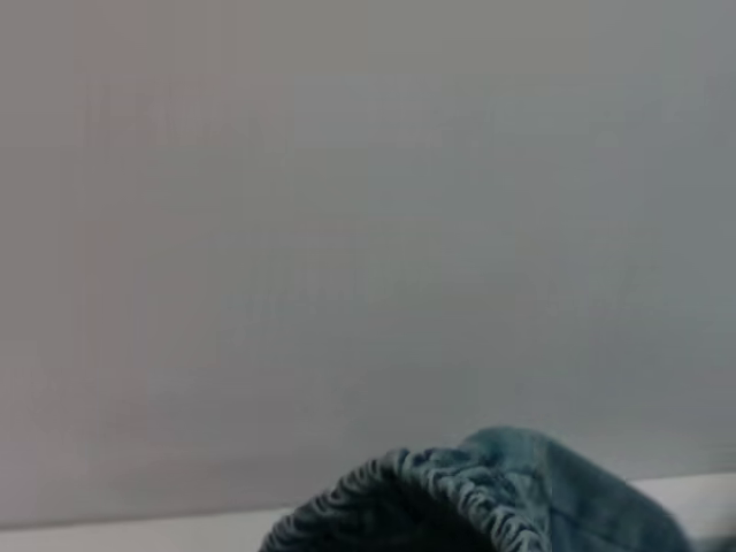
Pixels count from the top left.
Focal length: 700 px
Input: Give the depth of the point at (21, 196) relative to the camera.
Output: 0.284 m.
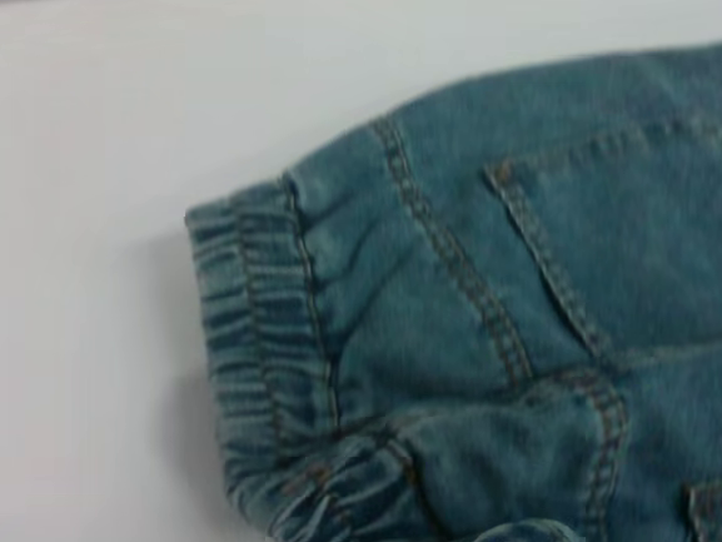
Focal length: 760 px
Input: Give the depth of the gathered waistband seen at (259, 338) relative to the camera.
Output: 0.274 m.
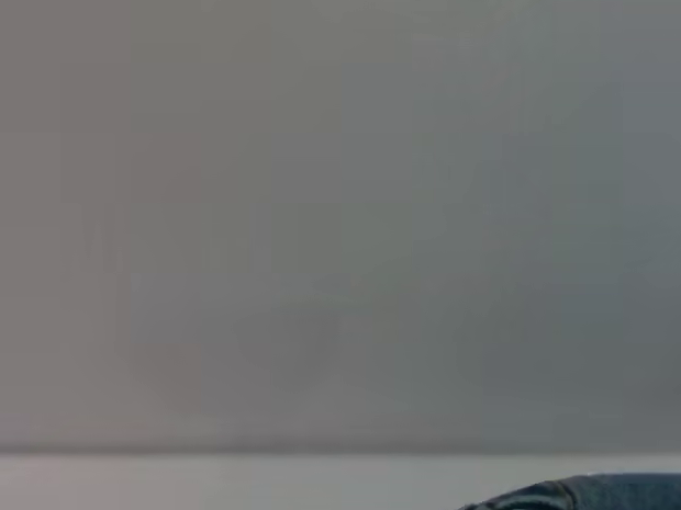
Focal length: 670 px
Input: Give the depth of the point at (430, 88) relative to the camera.
Output: 0.305 m.
